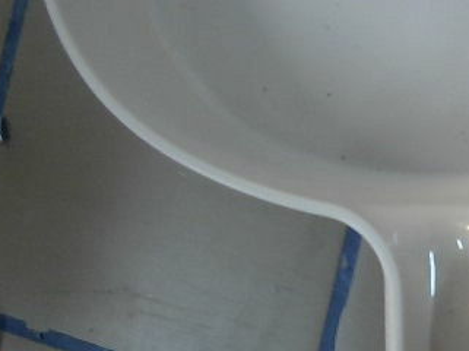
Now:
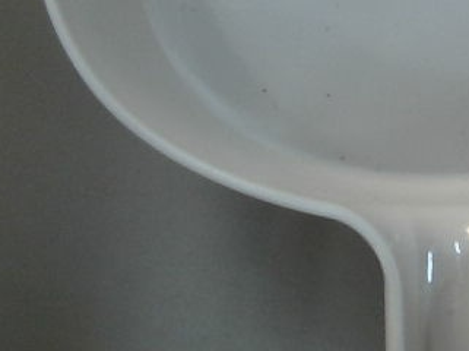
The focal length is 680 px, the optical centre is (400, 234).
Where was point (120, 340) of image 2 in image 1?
out of view
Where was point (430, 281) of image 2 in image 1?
moved
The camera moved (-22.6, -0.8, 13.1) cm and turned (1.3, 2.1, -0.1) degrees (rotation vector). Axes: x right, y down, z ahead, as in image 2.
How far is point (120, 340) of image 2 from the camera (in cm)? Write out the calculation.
Match in image 1: out of view, so can't triangulate
Depth ≈ 24.4 cm
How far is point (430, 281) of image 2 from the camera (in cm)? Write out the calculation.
Match in image 1: it moved, so can't triangulate
Depth ≈ 15.1 cm
